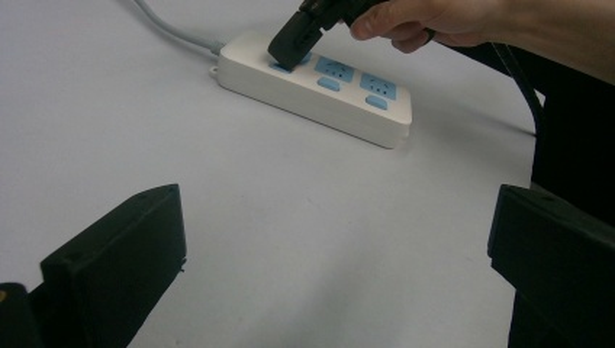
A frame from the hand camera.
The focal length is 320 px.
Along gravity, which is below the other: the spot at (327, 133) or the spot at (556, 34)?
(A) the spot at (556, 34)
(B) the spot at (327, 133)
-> B
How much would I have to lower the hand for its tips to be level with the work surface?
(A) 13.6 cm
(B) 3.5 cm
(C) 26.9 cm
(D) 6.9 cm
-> D
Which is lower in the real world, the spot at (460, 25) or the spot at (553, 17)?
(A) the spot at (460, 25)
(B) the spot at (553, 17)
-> A
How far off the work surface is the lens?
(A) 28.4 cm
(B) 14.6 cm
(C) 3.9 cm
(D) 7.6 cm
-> B
